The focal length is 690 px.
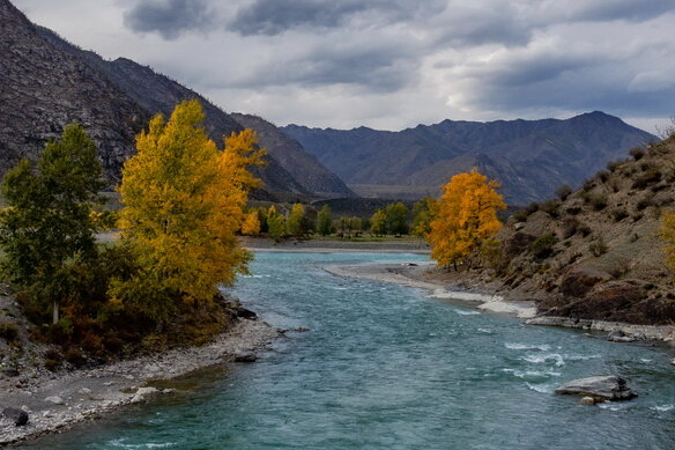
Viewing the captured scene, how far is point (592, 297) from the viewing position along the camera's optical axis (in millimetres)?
62927

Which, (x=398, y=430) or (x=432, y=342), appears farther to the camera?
(x=432, y=342)

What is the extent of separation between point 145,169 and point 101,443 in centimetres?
2097

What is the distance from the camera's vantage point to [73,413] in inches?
1252

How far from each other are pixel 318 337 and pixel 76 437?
2691 centimetres

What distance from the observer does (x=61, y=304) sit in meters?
43.0

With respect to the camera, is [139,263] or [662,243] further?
[662,243]

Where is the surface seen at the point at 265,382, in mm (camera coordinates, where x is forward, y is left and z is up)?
(38961, 3880, -8508)

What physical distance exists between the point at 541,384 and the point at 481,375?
149 inches

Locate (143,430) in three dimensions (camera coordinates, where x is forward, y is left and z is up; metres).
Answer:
(29.90, 7.96, -8.44)

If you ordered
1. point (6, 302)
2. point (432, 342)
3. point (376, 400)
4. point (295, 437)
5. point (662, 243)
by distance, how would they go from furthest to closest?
point (662, 243)
point (432, 342)
point (6, 302)
point (376, 400)
point (295, 437)

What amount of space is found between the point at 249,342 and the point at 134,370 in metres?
11.0

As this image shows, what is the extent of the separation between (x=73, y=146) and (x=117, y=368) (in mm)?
12979

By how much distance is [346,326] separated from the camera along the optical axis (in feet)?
196

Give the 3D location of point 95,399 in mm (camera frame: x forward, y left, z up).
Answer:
(34248, 11417, -8188)

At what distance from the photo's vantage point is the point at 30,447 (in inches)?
1089

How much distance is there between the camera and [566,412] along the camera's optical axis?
32.7 metres

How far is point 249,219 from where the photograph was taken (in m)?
54.4

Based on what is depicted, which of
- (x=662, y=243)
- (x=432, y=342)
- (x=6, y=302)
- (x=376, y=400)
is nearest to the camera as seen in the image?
(x=376, y=400)

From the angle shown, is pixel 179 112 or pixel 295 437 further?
pixel 179 112

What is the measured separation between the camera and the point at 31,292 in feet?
140

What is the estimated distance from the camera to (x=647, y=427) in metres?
29.9

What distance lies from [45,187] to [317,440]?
2208 centimetres
